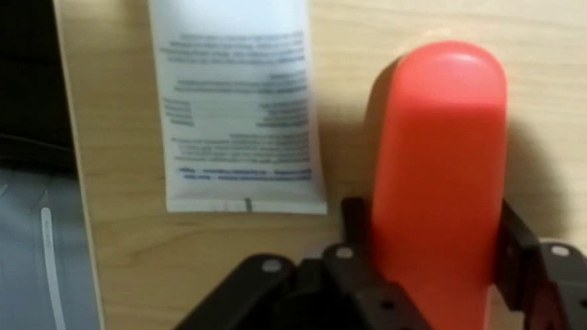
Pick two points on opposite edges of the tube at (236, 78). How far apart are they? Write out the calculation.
True size ≈ 4.3 cm
Endpoints: (157, 86), (311, 72)
Size in pixels = √((311 - 157)² + (86 - 72)²) = 155 px
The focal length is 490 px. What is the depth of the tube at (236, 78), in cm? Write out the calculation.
Depth = focal length × true size / size in pixels = 490 × 4.3 / 155 = 13.6 cm
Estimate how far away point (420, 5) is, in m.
0.145
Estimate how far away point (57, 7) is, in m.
0.144
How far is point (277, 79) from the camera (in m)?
0.133
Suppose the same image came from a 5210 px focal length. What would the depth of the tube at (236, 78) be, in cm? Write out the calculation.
Depth = focal length × true size / size in pixels = 5210 × 4.3 / 155 = 144.5 cm
